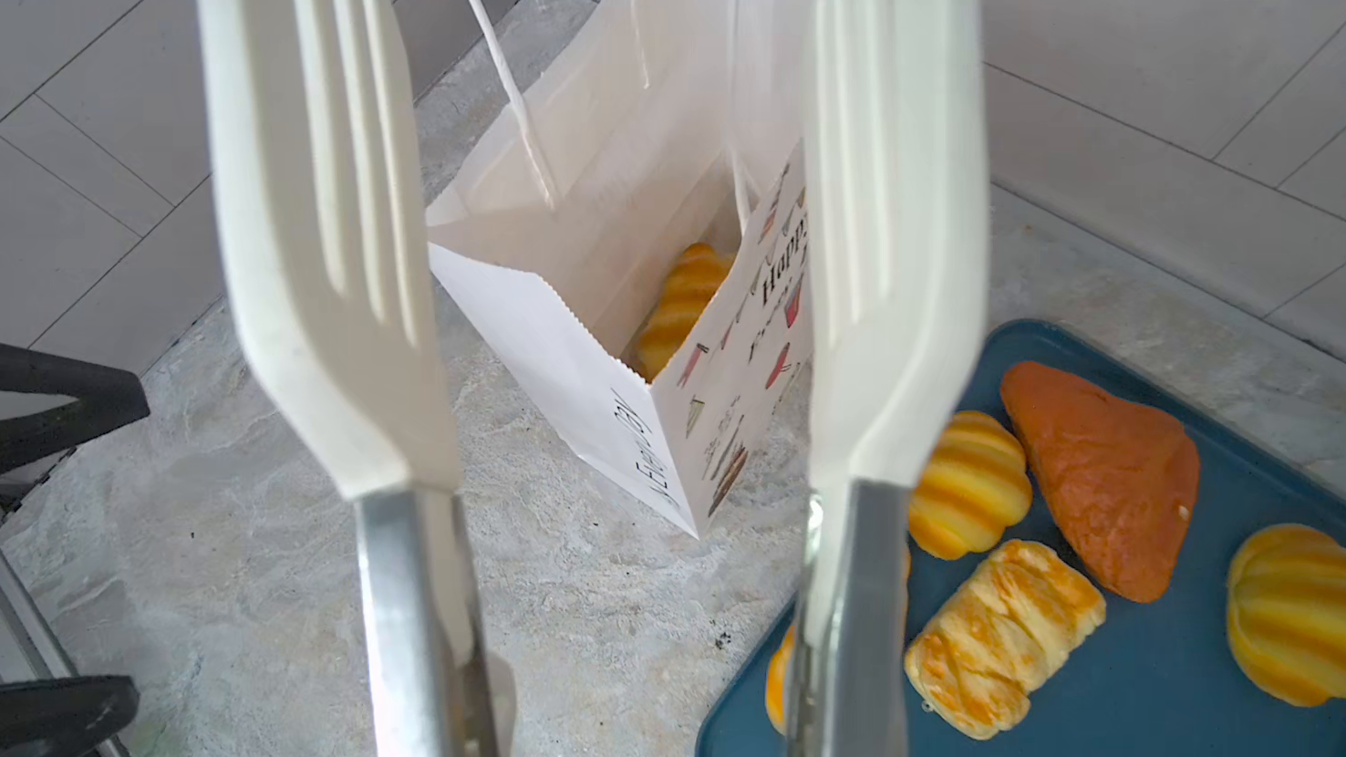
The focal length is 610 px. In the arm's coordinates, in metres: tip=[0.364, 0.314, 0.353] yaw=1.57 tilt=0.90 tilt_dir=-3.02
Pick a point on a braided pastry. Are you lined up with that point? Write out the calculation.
Braided pastry: at (1002, 634)
Going straight down, the gripper lands at: (706, 703)
Offset right in the image ≈ 0.170 m
Offset up in the image ≈ 0.033 m
Image right, in the arm's axes = (cos(yaw), sin(yaw)) = (cos(1.57), sin(1.57)) = (0.001, 1.000)
Image up, in the arm's axes = (-sin(yaw), cos(yaw)) = (-1.000, 0.001)
Move = offset right * image right + offset up * image up = 0.170 * (0.001, 1.000) + 0.033 * (-1.000, 0.001) = (-0.033, 0.170) m
Target = tip + move = (0.364, 0.314) + (-0.033, 0.170) = (0.331, 0.484) m
Distance to move = sqrt((-0.033)^2 + 0.170^2) = 0.173 m
Lined up (within 0.02 m)? 0.173 >= 0.02, so no
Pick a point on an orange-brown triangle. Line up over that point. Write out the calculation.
Orange-brown triangle: at (1104, 474)
Going straight down, the gripper lands at: (706, 703)
Offset right in the image ≈ 0.244 m
Offset up in the image ≈ 0.115 m
Image right, in the arm's axes = (cos(yaw), sin(yaw)) = (cos(1.57), sin(1.57)) = (0.001, 1.000)
Image up, in the arm's axes = (-sin(yaw), cos(yaw)) = (-1.000, 0.001)
Move = offset right * image right + offset up * image up = 0.244 * (0.001, 1.000) + 0.115 * (-1.000, 0.001) = (-0.115, 0.244) m
Target = tip + move = (0.364, 0.314) + (-0.115, 0.244) = (0.249, 0.558) m
Distance to move = sqrt((-0.115)^2 + 0.244^2) = 0.270 m
Lined up before the move (within 0.02 m)? 0.270 >= 0.02, so no
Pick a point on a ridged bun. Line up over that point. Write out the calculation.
Ridged bun: at (1309, 616)
Going straight down, the gripper lands at: (706, 703)
Offset right in the image ≈ 0.327 m
Offset up in the image ≈ 0.040 m
Image right, in the arm's axes = (cos(yaw), sin(yaw)) = (cos(1.57), sin(1.57)) = (0.001, 1.000)
Image up, in the arm's axes = (-sin(yaw), cos(yaw)) = (-1.000, 0.001)
Move = offset right * image right + offset up * image up = 0.327 * (0.001, 1.000) + 0.040 * (-1.000, 0.001) = (-0.040, 0.327) m
Target = tip + move = (0.364, 0.314) + (-0.040, 0.327) = (0.324, 0.641) m
Distance to move = sqrt((-0.040)^2 + 0.327^2) = 0.329 m
Lined up before the move (within 0.02 m)? 0.329 >= 0.02, so no
